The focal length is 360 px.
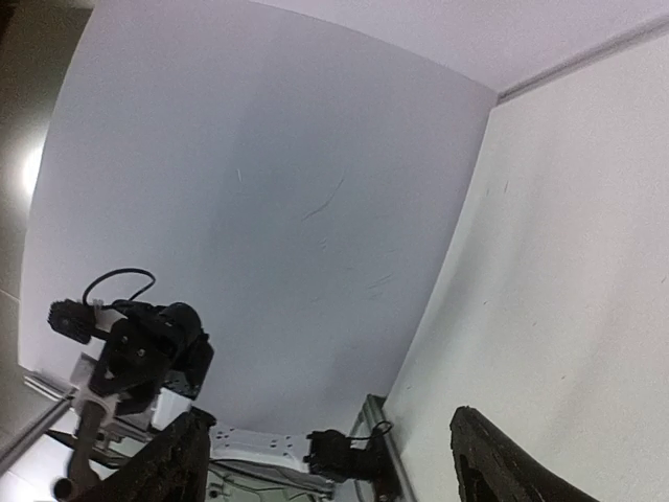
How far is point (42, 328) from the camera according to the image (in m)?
0.758

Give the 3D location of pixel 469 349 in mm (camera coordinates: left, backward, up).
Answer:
(-232, -540, -160)

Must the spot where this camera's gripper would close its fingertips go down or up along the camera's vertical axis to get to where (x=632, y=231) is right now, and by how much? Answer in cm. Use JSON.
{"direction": "up", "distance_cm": 7.1}

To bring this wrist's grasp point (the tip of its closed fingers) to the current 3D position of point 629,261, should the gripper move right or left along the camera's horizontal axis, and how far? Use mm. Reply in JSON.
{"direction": "right", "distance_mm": 290}

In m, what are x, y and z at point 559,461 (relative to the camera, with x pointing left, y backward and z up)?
(-0.233, -0.266, -0.211)

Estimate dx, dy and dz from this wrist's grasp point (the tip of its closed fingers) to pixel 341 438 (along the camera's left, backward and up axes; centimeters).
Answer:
(-2.3, -49.4, -28.5)

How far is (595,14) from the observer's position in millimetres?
322

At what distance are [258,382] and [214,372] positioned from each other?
0.343 feet

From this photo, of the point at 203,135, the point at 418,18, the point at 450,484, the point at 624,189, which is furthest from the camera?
the point at 203,135

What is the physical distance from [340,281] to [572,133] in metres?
0.513

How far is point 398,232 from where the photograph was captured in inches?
28.44

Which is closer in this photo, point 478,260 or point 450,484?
point 450,484

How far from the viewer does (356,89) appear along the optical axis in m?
0.678

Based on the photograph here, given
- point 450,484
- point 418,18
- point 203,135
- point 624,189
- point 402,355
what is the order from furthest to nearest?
point 402,355, point 203,135, point 418,18, point 450,484, point 624,189

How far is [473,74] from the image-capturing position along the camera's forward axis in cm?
67.4

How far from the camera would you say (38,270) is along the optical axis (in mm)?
733

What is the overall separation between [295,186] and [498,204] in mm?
388

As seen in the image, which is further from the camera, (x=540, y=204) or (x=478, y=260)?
(x=478, y=260)

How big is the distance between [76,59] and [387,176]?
80.4 cm

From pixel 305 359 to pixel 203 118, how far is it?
561 mm

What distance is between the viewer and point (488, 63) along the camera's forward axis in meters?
0.605

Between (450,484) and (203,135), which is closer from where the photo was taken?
(450,484)

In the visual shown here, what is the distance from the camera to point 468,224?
0.688 metres

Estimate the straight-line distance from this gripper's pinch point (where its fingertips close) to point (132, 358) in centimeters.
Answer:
27.6

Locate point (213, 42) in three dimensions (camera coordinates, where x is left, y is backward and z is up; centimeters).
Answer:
(24.5, -66.3, 45.1)

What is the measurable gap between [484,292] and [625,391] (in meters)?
0.331

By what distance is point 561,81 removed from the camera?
0.433 meters
